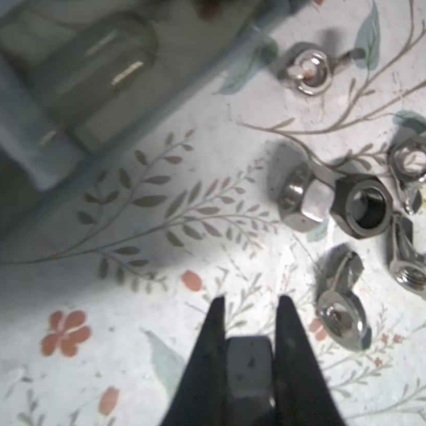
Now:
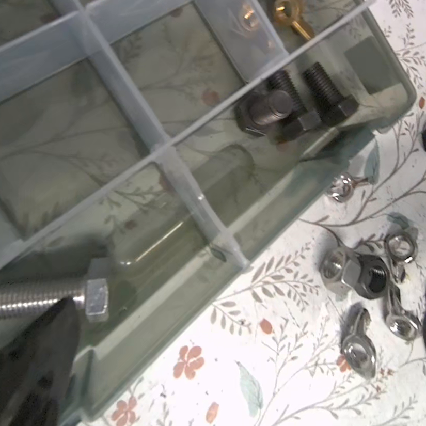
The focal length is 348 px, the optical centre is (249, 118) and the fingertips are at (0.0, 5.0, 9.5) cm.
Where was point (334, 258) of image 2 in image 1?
[297, 180]
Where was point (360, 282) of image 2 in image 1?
[342, 214]
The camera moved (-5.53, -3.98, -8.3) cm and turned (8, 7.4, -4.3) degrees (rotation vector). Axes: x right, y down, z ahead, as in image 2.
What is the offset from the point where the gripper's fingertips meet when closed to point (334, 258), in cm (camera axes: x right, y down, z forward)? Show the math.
Match in image 1: (297, 180)
Lens distortion: small
Without the rotation = (297, 180) rotated by (-8, -7.4, 4.3) degrees = (246, 233)
Shift in x = 246 - 334 = -88 px
Pixels from centre = 246 - 249 = -3 px
Depth = (focal length · move right - pixels from centre · move ahead) / shift = (348 · (-5.53) - (-3) · (-8.3)) / (-88) = (-1924.44 - 24.9) / (-88) = -1949.34 / (-88) = 22.2 cm
Right of the camera ≈ 5.4 cm
Down from the camera ≈ 8.4 cm
Offset = (right, down, depth) - fingertips = (5.4, 8.4, 22.2) - (0.0, 5.0, 9.5) = (5.4, 3.4, 12.7) cm
Would closing now pinch that exact spot? no
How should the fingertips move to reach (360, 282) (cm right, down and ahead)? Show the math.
Match in image 1: (342, 214)
Lens distortion: small
Without the rotation = (342, 214) rotated by (-8, -7.4, 4.3) degrees = (289, 271)
Shift in x = 289 - 360 = -71 px
Pixels from centre = 289 - 249 = 40 px
Depth = (focal length · move right - pixels from centre · move ahead) / shift = (348 · (-5.53) - 40 · (-8.3)) / (-71) = (-1924.44 - (-332)) / (-71) = -1592.44 / (-71) = 22.4 cm
Right of the camera ≈ 7.1 cm
Down from the camera ≈ 9.9 cm
Offset = (right, down, depth) - fingertips = (7.1, 9.9, 22.4) - (0.0, 5.0, 9.5) = (7.1, 4.9, 12.9) cm
Would closing now pinch that exact spot? no
